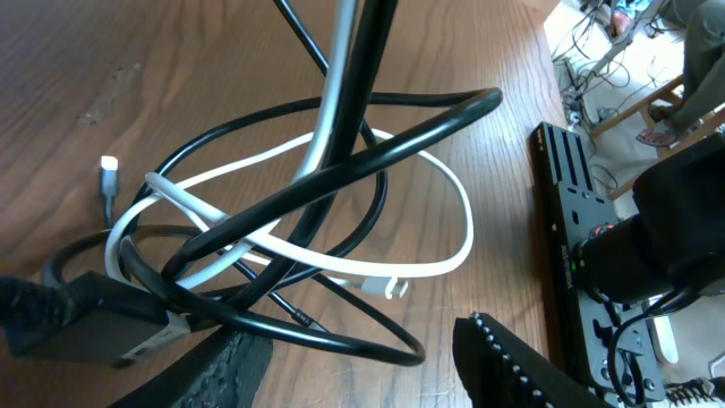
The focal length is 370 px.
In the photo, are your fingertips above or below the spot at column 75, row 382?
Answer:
above
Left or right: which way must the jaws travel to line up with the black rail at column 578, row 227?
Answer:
right
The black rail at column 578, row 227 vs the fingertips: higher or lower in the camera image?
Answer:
higher
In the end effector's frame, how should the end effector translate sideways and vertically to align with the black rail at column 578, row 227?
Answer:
right by 0.209 m / down by 0.106 m
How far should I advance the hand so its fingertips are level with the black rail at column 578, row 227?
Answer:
0.242 m
